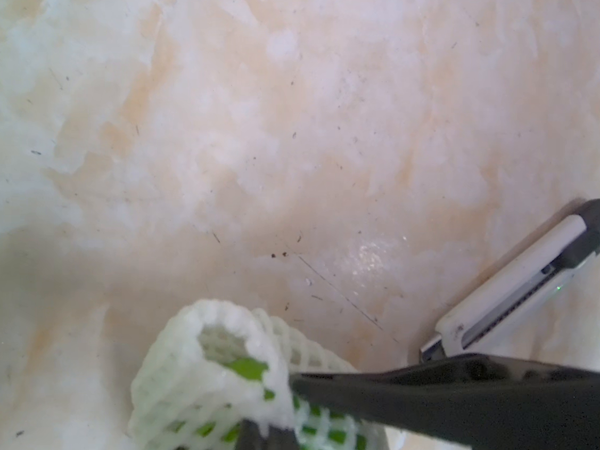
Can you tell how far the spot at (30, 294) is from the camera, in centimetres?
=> 12.4 centimetres
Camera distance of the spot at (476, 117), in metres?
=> 0.216 metres
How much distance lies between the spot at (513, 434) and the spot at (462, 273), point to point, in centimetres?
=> 12.5 centimetres
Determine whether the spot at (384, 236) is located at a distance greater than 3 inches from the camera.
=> Yes
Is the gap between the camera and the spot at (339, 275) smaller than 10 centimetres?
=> No
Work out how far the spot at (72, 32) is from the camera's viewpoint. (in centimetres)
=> 13.4 centimetres
